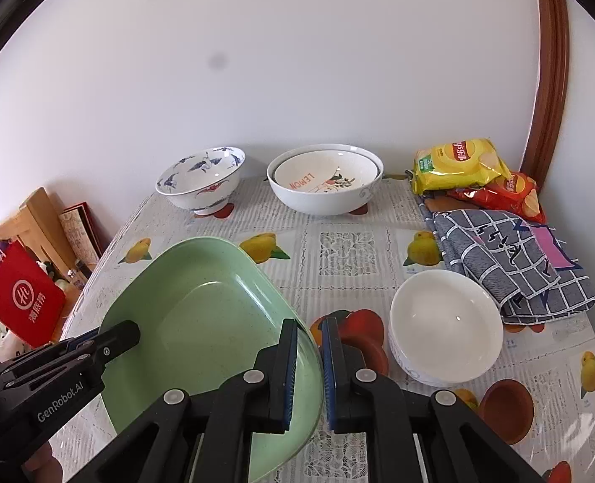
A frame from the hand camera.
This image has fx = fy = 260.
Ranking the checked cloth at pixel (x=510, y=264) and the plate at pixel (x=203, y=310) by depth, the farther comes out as the checked cloth.
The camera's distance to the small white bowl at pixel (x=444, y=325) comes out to 23 cm.
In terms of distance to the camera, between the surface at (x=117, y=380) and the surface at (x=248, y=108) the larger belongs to the surface at (x=248, y=108).
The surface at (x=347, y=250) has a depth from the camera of 36 cm.
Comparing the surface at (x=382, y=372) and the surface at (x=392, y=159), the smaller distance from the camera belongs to the surface at (x=382, y=372).
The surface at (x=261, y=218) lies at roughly 44 cm from the camera.
